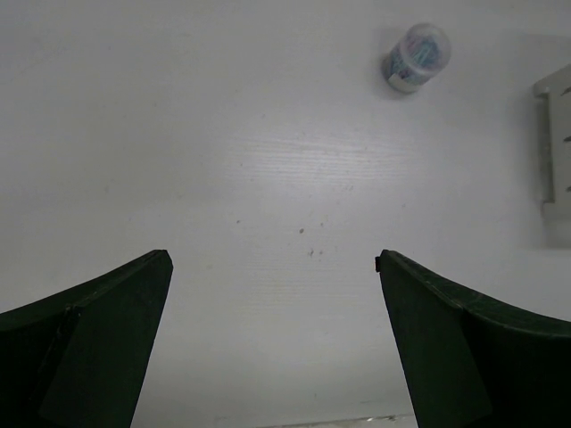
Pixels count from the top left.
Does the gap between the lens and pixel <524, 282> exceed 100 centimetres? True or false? false
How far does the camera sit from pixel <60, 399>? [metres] 0.079
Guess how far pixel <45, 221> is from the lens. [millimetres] 339
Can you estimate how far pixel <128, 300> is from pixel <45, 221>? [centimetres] 29.6
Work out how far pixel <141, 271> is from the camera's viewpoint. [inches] 4.8
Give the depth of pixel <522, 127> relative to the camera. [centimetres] 46.2
